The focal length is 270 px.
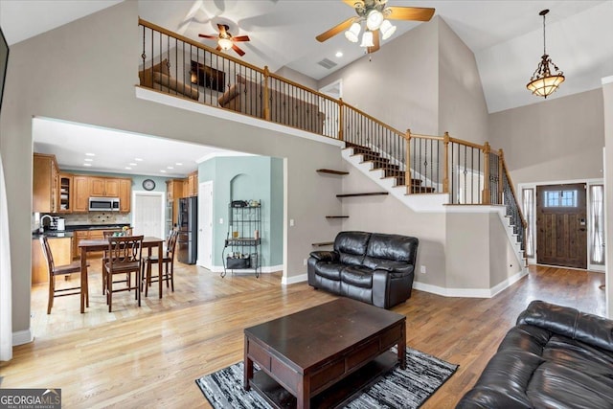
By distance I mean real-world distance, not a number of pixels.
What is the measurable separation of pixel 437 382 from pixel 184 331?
2.66 metres

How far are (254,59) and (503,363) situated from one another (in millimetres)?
7741

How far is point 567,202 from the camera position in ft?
22.0

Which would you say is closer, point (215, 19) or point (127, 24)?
point (127, 24)

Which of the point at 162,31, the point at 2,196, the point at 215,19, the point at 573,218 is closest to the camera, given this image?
the point at 2,196

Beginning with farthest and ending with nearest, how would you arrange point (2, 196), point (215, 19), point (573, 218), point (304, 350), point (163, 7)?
point (573, 218)
point (215, 19)
point (163, 7)
point (2, 196)
point (304, 350)

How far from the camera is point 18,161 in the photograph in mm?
2799

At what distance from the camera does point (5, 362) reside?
2498mm

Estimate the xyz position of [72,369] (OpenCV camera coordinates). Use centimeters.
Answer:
(-207, 146, 241)

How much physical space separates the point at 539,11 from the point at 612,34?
1.59 m

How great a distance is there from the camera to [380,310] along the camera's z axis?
2.60 metres

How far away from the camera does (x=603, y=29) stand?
5.50 metres

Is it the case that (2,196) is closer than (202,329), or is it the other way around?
(2,196)

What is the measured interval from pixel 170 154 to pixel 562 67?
932 cm

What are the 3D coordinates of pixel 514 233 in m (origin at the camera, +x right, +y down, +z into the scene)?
(4.15, 0.57, 5.43)

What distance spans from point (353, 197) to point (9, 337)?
5281mm

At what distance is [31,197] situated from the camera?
2906 mm

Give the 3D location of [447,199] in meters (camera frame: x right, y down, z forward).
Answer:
(2.31, -0.08, 4.46)

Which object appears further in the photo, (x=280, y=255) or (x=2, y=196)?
(x=280, y=255)

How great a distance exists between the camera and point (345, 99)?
788cm

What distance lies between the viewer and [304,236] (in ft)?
18.0

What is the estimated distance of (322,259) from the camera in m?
4.75

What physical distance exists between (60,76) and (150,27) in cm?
126
